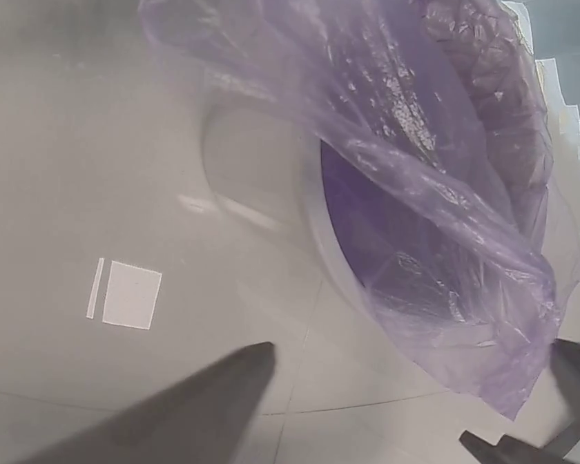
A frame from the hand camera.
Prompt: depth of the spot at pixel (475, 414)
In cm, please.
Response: I'd estimate 68.8 cm.

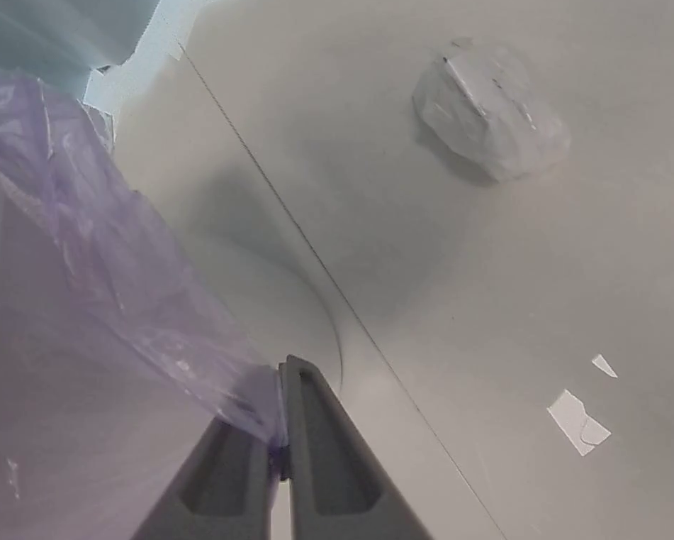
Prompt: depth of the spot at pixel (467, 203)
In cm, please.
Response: I'd estimate 25.0 cm.

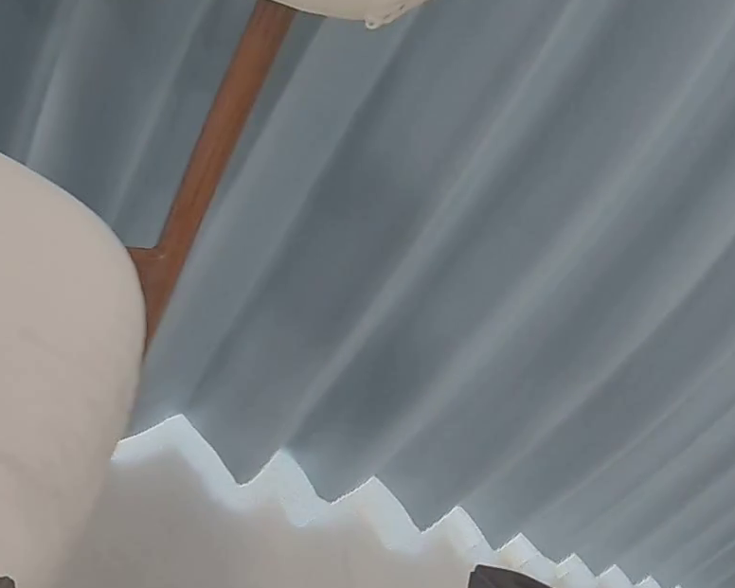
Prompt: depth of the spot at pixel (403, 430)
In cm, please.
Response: I'd estimate 71.1 cm.

